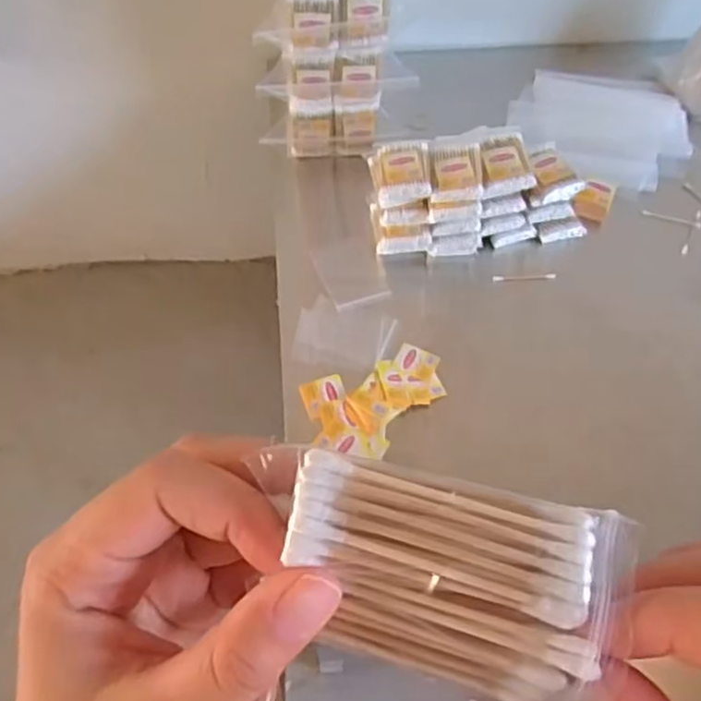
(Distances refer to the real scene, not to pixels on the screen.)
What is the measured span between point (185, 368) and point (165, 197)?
1.026 feet

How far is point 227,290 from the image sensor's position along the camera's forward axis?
4.272 feet

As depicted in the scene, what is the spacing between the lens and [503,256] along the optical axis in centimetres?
80.9

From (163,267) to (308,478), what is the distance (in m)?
1.235

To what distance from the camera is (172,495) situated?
0.179 metres

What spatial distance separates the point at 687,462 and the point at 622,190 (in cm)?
35.2

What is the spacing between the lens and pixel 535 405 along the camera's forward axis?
27.74 inches

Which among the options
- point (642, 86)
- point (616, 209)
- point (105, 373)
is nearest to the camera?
point (616, 209)

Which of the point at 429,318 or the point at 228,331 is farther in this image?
the point at 228,331

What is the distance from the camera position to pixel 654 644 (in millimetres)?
156

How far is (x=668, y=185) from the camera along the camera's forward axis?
0.850 metres

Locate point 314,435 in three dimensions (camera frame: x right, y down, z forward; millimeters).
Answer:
(-36, 85, 696)

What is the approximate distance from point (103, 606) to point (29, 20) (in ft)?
3.365

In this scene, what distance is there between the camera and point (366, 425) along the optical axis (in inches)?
27.44

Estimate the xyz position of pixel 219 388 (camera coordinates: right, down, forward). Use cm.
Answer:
(-23.2, 6.7, 123.3)

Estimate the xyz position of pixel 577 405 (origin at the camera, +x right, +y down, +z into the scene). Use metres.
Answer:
(0.230, 0.056, 0.704)

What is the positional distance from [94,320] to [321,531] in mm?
1192

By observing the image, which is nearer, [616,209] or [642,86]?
[616,209]

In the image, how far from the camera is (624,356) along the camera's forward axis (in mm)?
734

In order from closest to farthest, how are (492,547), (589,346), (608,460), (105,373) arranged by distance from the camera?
(492,547) → (608,460) → (589,346) → (105,373)

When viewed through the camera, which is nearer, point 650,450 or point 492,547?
point 492,547

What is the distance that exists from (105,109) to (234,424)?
0.561 metres

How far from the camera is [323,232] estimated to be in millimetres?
964
